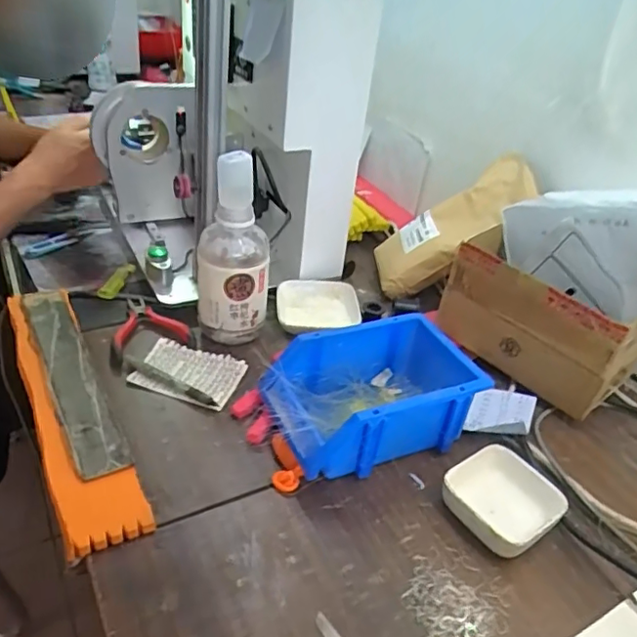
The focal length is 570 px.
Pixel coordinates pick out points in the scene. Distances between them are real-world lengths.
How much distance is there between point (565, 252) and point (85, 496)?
0.531 m

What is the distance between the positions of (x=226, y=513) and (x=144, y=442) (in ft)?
0.359

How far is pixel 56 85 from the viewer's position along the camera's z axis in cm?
146.7

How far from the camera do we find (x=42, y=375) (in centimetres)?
55.3

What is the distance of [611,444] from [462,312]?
0.203 m

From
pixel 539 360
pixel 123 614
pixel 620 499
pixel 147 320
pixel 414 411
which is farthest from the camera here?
pixel 147 320

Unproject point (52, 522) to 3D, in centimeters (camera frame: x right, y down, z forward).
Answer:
(-54.9, 42.0, 118.4)

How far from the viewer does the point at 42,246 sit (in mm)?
777

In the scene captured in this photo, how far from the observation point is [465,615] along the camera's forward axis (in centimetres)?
41.5

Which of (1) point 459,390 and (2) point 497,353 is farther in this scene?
(2) point 497,353

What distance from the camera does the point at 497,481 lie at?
503 mm

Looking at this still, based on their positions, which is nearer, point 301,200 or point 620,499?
point 620,499

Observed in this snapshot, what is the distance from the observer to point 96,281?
2.360ft

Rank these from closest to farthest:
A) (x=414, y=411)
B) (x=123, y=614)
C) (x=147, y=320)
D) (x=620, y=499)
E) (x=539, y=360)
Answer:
(x=123, y=614)
(x=414, y=411)
(x=620, y=499)
(x=539, y=360)
(x=147, y=320)

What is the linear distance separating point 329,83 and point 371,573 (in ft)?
1.564

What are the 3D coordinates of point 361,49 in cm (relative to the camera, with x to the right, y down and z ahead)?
(4.5, -27.6, 58.9)

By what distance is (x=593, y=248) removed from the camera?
598mm

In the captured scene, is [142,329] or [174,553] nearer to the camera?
[174,553]

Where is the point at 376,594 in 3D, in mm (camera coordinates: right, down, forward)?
(43, 204, 425)

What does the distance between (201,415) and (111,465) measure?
4.20 inches

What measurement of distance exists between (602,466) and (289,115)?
1.567 feet

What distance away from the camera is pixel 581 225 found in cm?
60.1

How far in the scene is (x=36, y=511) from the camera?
1.189 metres
